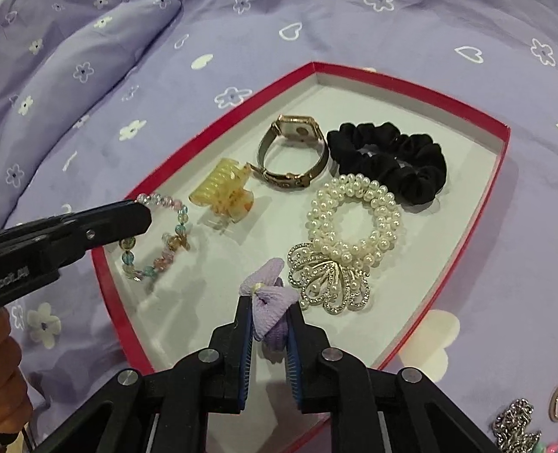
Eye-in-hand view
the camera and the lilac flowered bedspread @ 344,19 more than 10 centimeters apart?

Yep.

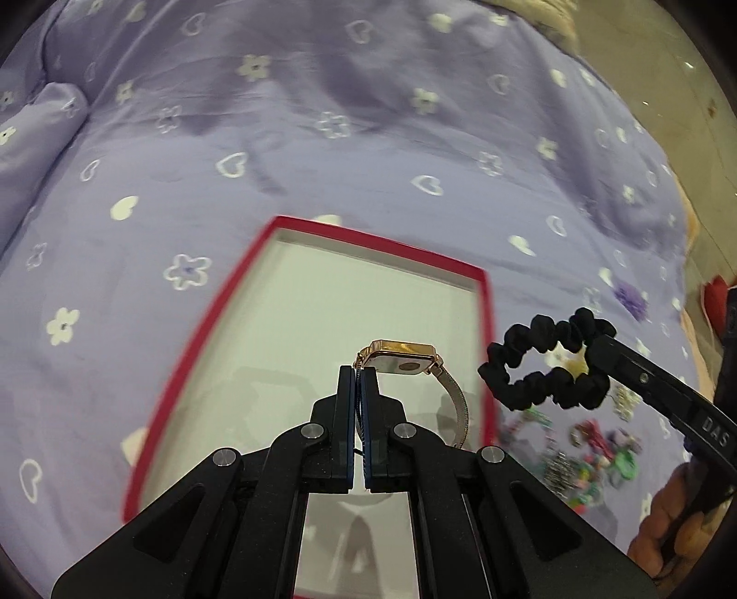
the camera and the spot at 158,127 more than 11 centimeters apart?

Yep.

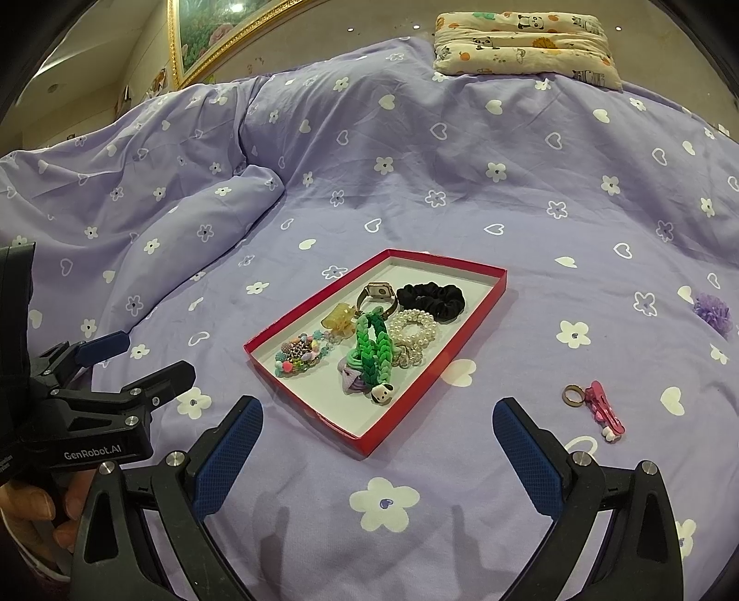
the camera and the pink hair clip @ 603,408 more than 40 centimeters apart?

Nope.

